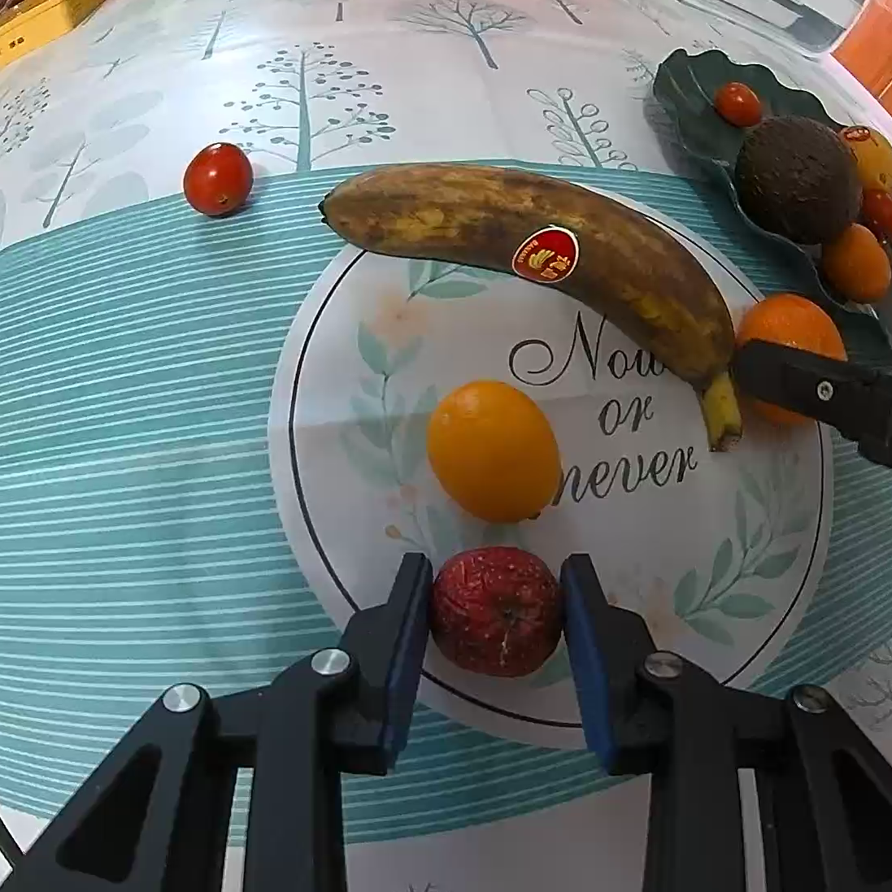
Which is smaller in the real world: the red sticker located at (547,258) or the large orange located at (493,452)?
the red sticker
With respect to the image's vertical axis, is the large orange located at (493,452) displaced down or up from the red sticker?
down
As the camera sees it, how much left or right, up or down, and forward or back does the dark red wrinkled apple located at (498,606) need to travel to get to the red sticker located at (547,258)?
right by 1.6 cm, up by 9.2 cm, forward by 4.5 cm
